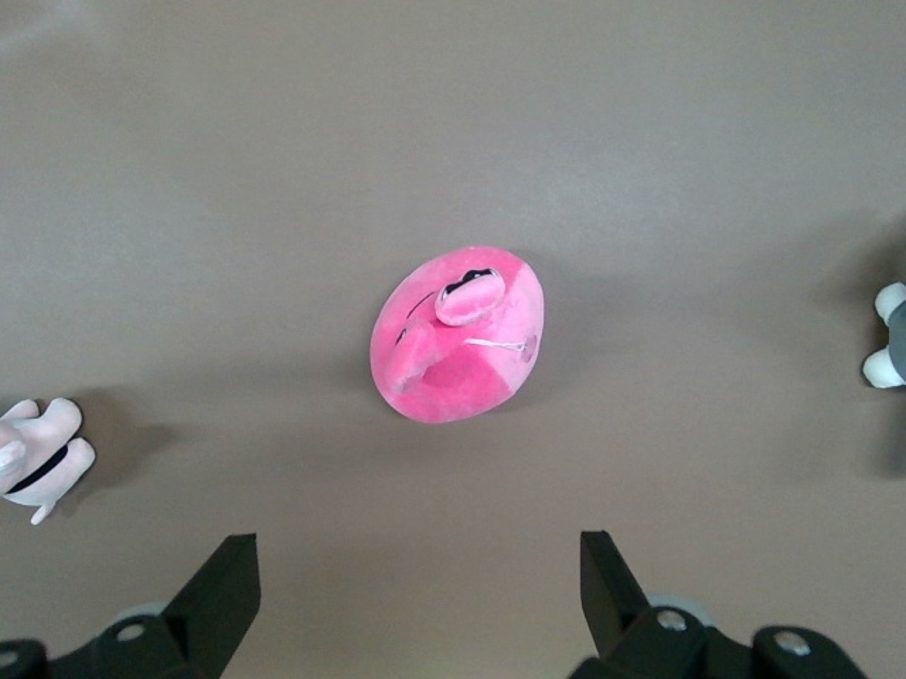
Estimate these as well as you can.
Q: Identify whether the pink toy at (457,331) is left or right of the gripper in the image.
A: It's right for the pink toy at (457,331).
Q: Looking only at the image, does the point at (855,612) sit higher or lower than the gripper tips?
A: The point at (855,612) is lower in the image.
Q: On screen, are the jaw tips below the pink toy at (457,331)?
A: Yes.
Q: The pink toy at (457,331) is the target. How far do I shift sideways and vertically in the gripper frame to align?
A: Move the gripper 0.015 m right and 0.034 m up.
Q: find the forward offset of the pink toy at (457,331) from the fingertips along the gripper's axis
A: I'd say 0.291 m.
